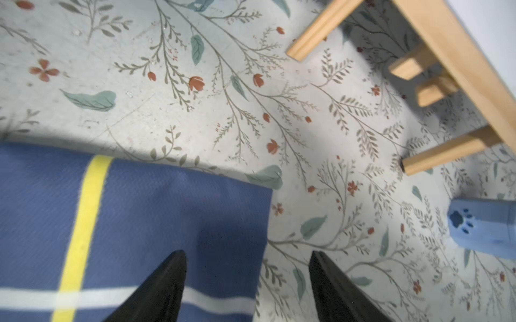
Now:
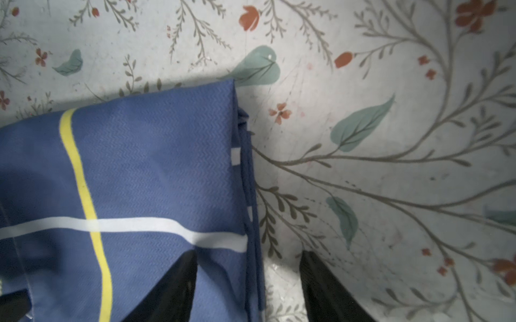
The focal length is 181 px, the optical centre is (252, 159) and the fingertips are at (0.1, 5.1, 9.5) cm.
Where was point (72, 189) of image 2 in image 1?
[56, 250]
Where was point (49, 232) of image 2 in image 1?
out of view
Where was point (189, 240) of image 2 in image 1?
[204, 308]
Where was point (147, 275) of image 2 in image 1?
out of view
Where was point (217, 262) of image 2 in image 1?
out of view
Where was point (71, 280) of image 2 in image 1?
out of view
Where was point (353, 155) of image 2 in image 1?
[308, 243]
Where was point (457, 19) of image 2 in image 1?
[348, 188]
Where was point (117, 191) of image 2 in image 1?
[129, 256]
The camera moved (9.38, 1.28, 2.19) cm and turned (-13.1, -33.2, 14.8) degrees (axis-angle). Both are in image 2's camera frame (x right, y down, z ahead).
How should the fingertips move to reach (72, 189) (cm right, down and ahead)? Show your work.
Same point in image 1: (56, 250)
Lens distortion: small
Corrected for the turn = (56, 250) rotated by (13.1, 33.2, -14.8) degrees = (226, 205)
Parallax in x = 226 - 72 = 154 px
Pixels from centre = 226 - 252 = -26 px
Depth = (focal length × move right - pixels from centre × move ahead) / parallax = (181 × 9.38 - (-26) × 2.19) / 154 = (1697.78 - (-56.94)) / 154 = 1754.72 / 154 = 11.4 cm
Right of the camera = (x - centre x) × depth / focal length = (72 - 252) × 11.4 / 181 = -11.3 cm
Down from the camera = (y - centre y) × depth / focal length = (189 - 159) × 11.4 / 181 = 1.9 cm
From the fingertips = (right, down, depth) - fingertips = (-11.3, 1.9, 11.4) - (0.1, 5.1, 9.5) = (-11.4, -3.2, 1.9) cm
Between the fingers? no
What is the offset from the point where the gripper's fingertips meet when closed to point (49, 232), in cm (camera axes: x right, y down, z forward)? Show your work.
Same point in image 1: out of view, so can't triangulate
Estimated depth ≈ 12.4 cm
Right of the camera ≈ -13.9 cm
Down from the camera ≈ 4.7 cm
From the fingertips = (right, down, depth) - fingertips = (-13.9, 4.7, 12.4) - (0.1, 5.1, 9.5) = (-14.0, -0.4, 2.9) cm
Between the fingers? no
